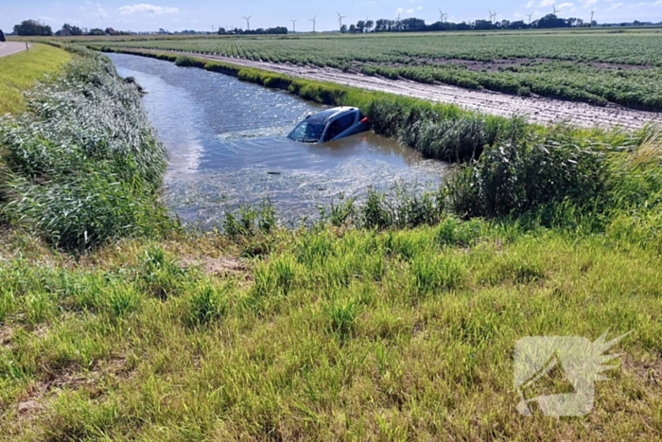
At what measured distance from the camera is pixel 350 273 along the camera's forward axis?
16.8 feet

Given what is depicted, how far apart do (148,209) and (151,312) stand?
441cm

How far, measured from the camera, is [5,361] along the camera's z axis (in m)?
3.55

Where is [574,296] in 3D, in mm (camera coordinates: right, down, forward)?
(2498, 776, 4270)

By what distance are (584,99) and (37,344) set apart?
25488 mm

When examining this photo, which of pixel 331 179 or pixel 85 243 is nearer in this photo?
pixel 85 243

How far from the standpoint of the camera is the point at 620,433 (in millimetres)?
2729

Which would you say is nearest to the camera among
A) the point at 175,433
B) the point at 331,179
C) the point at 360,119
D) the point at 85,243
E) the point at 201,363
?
the point at 175,433

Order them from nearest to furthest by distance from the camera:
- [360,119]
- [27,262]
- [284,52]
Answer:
1. [27,262]
2. [360,119]
3. [284,52]

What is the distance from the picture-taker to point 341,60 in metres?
50.4

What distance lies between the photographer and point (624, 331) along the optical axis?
3682mm

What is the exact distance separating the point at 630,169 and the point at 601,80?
22147 millimetres

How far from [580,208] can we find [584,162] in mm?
1104

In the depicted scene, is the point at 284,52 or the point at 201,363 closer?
the point at 201,363

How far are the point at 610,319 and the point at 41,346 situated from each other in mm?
5198

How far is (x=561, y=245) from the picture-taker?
18.4ft

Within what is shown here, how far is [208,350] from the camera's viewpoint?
3.66 metres

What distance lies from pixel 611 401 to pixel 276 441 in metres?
2.39

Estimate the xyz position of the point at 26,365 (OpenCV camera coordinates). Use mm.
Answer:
(-2588, 1232, 3543)

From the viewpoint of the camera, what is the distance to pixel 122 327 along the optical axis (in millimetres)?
4035

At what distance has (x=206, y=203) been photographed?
10.9 m

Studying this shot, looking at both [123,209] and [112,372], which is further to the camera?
[123,209]

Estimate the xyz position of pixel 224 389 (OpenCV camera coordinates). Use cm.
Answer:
(-81, 128, 316)
